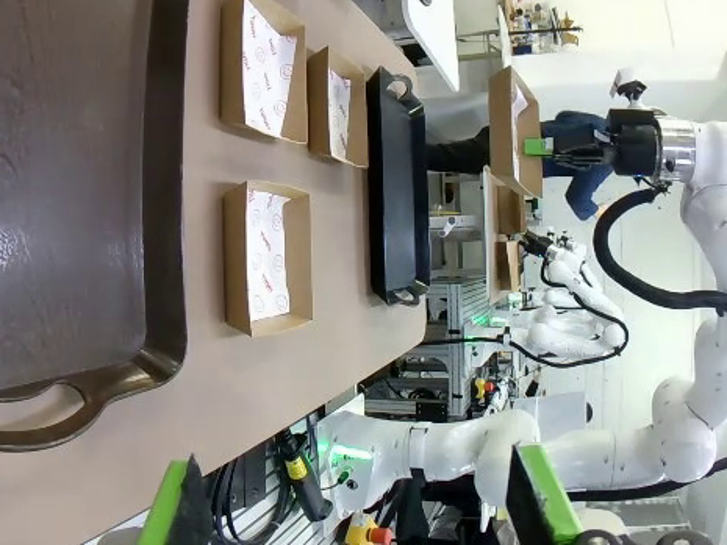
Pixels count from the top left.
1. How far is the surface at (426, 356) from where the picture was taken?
99.9 inches
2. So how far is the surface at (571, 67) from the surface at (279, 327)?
150.0 inches
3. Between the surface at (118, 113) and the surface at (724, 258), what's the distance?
27.0 inches
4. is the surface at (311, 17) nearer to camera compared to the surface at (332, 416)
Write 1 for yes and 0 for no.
1
